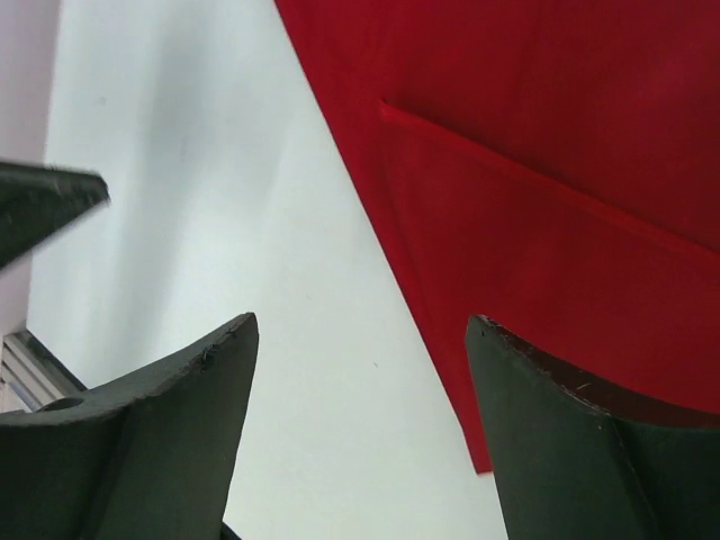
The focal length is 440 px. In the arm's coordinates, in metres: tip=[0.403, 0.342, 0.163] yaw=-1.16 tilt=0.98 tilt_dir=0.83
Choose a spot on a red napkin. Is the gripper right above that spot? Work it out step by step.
Red napkin: pixel (540, 169)
Going straight down, the gripper lands at: (477, 296)
Gap right in the picture ~ 0.036 m
Gap up in the picture ~ 0.070 m
Picture right, in the arm's axes = (cos(yaw), sin(yaw)) = (cos(-1.16), sin(-1.16)) = (0.399, -0.917)
Picture up, in the arm's axes = (-sin(yaw), cos(yaw)) = (0.917, 0.399)
Move = gap right * picture right + gap up * picture up = 0.036 * (0.399, -0.917) + 0.070 * (0.917, 0.399) = (0.079, -0.005) m
Target = tip + move = (0.403, 0.342) + (0.079, -0.005) = (0.482, 0.337) m
Distance to move = sqrt(0.079**2 + (-0.005)**2) = 0.079 m
Lined up (within 0.02 m)? 0.079 >= 0.02, so no
